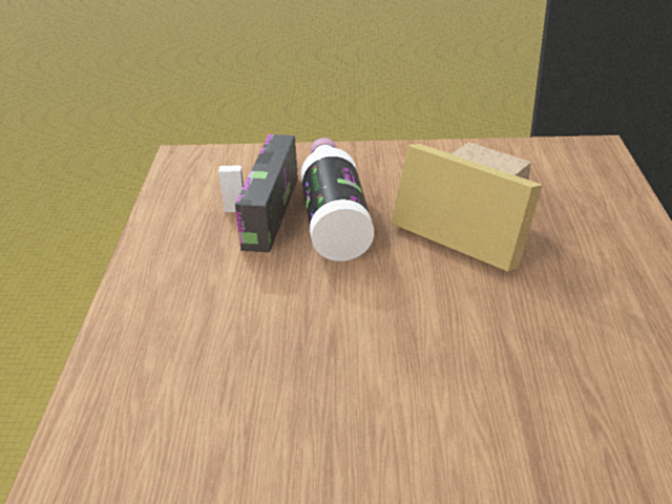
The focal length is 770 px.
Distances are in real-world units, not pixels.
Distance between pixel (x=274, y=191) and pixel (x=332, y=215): 0.079 metres
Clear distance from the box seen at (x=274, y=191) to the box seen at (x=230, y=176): 0.013 metres
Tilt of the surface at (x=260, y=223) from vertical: 0°
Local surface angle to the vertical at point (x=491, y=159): 90°
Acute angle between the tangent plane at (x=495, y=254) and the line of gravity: 20°
